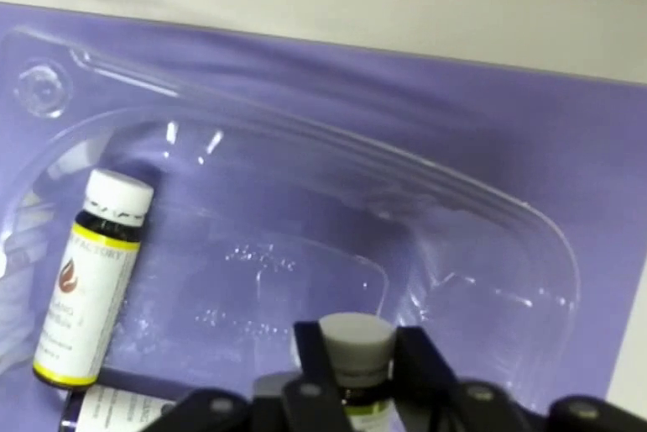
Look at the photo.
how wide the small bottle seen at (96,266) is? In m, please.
Approximately 0.023 m.
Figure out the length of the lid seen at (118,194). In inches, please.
It measures roughly 0.9 in.
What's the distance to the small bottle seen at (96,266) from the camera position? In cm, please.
The depth is 21.0 cm.
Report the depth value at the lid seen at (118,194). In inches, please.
Close to 8.1 in.
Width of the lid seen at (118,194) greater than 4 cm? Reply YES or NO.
NO
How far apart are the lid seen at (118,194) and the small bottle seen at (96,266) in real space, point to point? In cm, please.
That's roughly 2.5 cm.
